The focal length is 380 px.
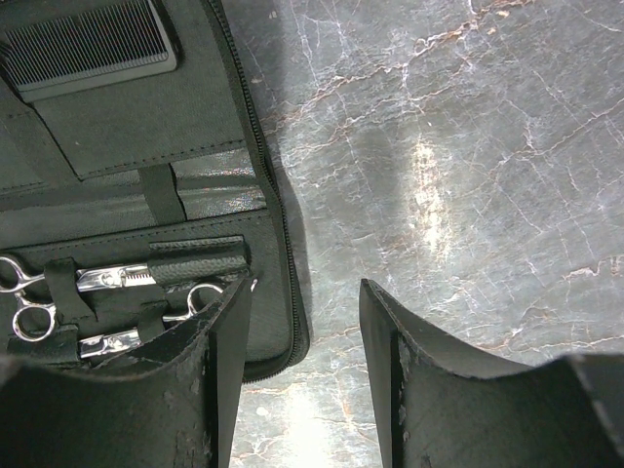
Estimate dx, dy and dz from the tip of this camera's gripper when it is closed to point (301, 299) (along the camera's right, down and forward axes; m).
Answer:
(-0.003, 0.015, 0.061)

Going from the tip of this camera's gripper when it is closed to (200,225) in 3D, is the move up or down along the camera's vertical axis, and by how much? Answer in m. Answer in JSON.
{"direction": "up", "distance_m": 0.026}

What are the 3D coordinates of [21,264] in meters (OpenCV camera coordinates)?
(-0.167, 0.017, 0.218)

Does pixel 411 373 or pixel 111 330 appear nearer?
pixel 411 373

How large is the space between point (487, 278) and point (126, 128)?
19.0 cm

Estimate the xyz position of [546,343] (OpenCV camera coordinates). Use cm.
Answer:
(12.5, 5.7, 19.9)

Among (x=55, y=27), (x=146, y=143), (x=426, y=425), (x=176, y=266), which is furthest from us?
(x=176, y=266)

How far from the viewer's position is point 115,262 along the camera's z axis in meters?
0.212

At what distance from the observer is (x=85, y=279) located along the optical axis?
0.211m

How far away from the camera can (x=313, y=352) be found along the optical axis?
0.221m

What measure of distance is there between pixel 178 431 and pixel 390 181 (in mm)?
146

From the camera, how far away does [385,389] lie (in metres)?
0.100

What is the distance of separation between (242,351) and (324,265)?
0.085 metres

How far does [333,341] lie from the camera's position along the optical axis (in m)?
0.217

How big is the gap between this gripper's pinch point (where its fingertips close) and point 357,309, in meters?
0.069

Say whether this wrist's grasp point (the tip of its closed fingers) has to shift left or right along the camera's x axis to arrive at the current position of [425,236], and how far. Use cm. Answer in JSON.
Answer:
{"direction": "right", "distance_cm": 6.0}

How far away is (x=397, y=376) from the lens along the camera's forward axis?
3.40 inches

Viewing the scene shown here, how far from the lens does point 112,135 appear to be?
17.8 centimetres

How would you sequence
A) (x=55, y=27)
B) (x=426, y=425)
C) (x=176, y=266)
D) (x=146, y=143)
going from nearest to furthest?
(x=426, y=425), (x=55, y=27), (x=146, y=143), (x=176, y=266)

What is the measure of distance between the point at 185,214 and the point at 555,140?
7.07 inches

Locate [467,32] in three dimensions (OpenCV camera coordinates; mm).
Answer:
(67, -86, 161)

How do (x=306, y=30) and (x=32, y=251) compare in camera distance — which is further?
(x=32, y=251)

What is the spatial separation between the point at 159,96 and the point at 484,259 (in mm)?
171

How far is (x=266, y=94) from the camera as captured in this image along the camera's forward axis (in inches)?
7.09

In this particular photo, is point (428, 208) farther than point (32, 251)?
No

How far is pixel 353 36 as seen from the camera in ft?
0.548
